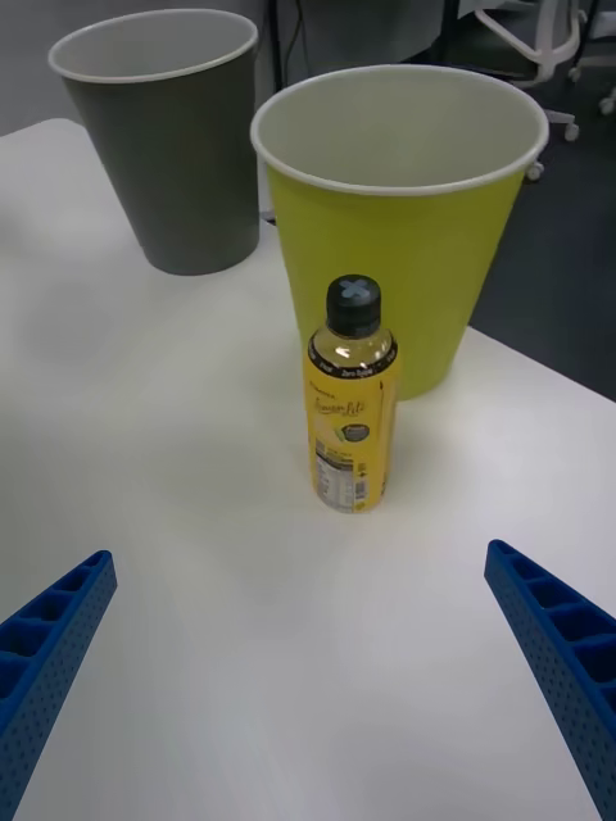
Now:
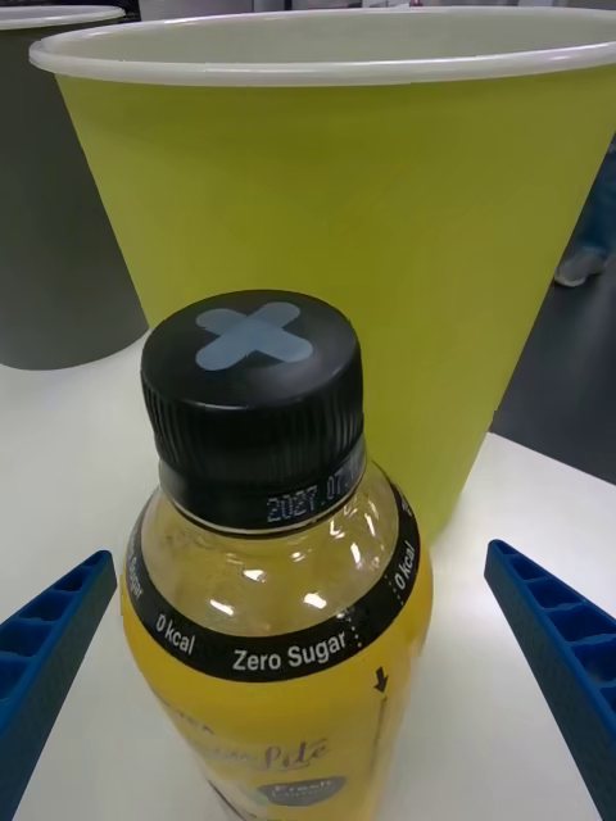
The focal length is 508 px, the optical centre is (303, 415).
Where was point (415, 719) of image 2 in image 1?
[407, 468]
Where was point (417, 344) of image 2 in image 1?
[417, 282]
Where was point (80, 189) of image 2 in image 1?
[226, 158]
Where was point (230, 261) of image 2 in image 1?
[338, 244]
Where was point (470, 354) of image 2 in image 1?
[444, 287]
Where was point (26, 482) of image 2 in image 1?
[193, 346]
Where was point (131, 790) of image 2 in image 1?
[271, 484]
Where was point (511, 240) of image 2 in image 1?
[459, 240]
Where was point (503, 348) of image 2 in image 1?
[463, 284]
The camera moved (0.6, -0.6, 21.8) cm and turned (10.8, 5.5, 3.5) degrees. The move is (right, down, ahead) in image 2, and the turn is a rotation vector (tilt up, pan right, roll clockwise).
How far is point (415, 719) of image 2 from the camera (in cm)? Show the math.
In image 1: (407, 468)
Lens distortion: small
Corrected for the turn = (407, 468) rotated by (-10.8, -5.5, -3.5) degrees = (366, 561)
Disparity in y = 561 - 719 = -158 px
Pixels from centre = 561 - 415 = 146 px
Depth = (focal length * move down - pixels from centre * move ahead) / disparity = (508 * (-0.6) - 146 * 21.8) / (-158) = (-304.8 - 3182.8) / (-158) = -3487.6 / (-158) = 22.1 cm
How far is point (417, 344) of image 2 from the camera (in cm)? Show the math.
In image 1: (417, 282)
Lens distortion: small
Corrected for the turn = (417, 282) rotated by (-10.8, -5.5, -3.5) degrees = (359, 377)
Disparity in x = 359 - 417 = -58 px
Pixels from centre = 359 - 303 = 56 px
Depth = (focal length * move right - pixels from centre * move ahead) / disparity = (508 * 0.6 - 56 * 21.8) / (-58) = (304.8 - 1220.8) / (-58) = -916 / (-58) = 15.8 cm
